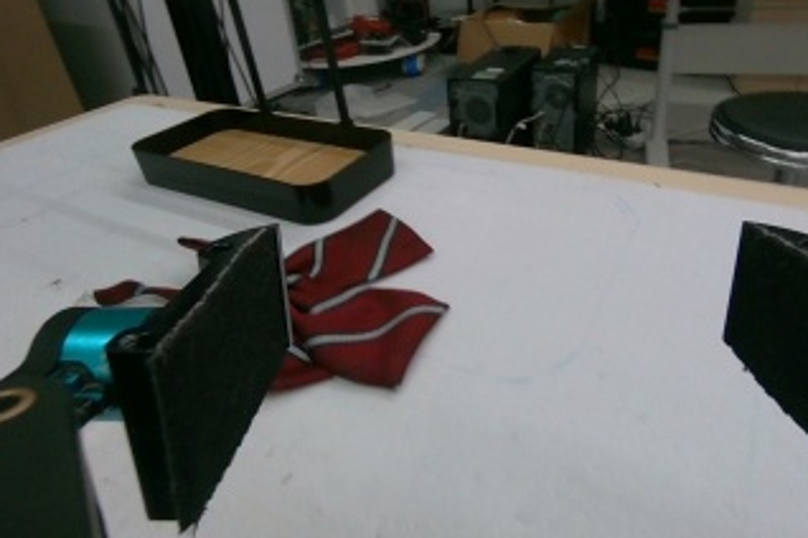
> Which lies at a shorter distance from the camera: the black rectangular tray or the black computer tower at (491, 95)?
the black rectangular tray
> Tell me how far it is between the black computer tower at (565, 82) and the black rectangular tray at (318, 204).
about 1481 mm
